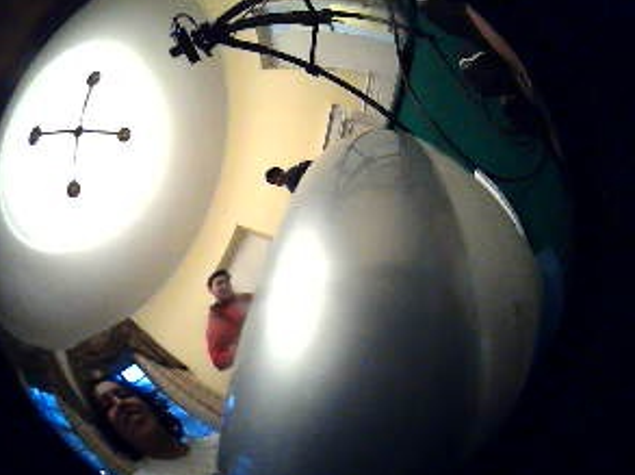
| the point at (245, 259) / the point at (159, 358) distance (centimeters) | 235.5 |
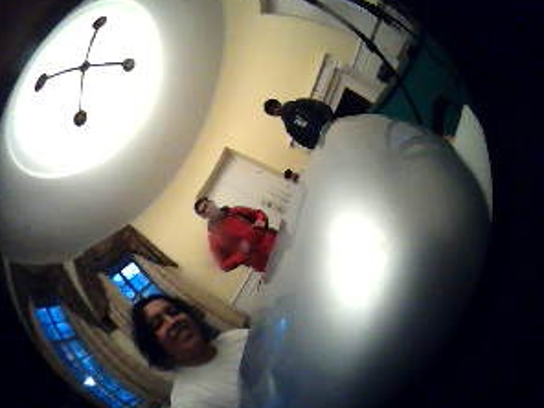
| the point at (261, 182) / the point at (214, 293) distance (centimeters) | 249.1 |
